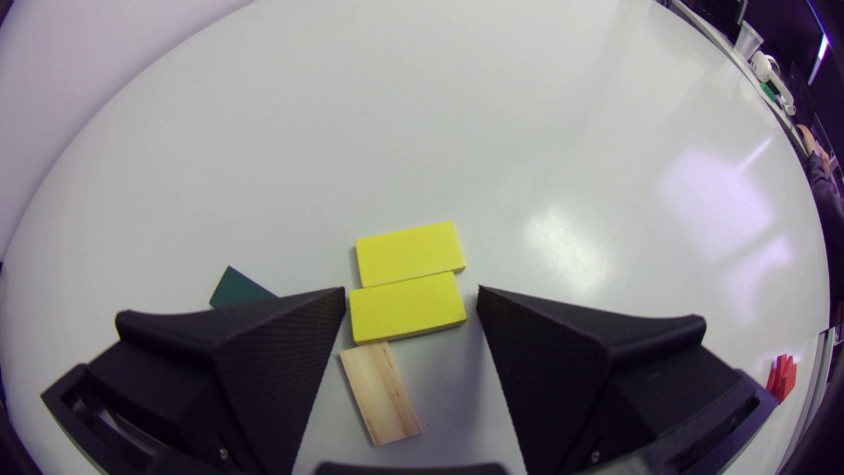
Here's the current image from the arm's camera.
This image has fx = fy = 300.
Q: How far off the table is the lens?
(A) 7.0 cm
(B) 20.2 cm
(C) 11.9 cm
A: (C) 11.9 cm
